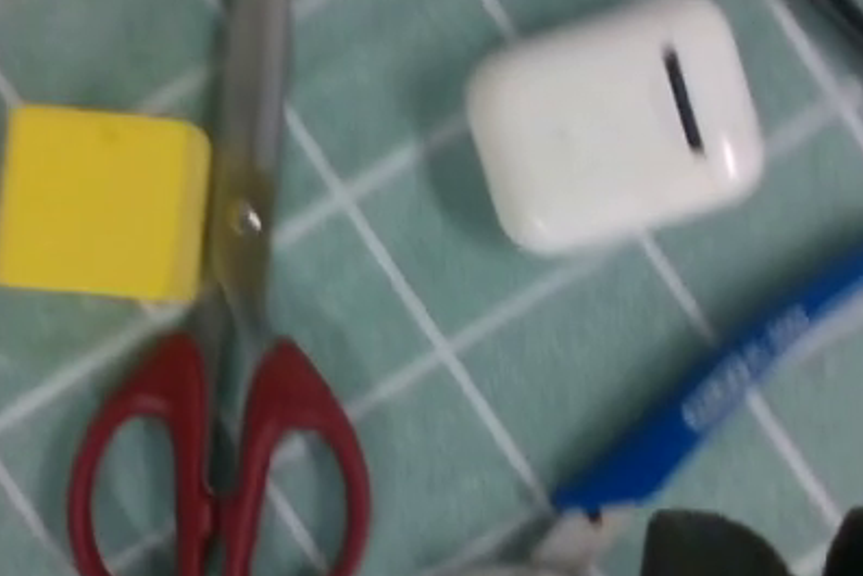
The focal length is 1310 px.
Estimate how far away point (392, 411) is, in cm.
28.2
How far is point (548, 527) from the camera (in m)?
0.281
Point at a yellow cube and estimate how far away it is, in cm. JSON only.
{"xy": [103, 205], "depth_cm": 24.8}
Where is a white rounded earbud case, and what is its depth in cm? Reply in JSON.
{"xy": [614, 124], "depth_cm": 25.4}
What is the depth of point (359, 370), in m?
0.282
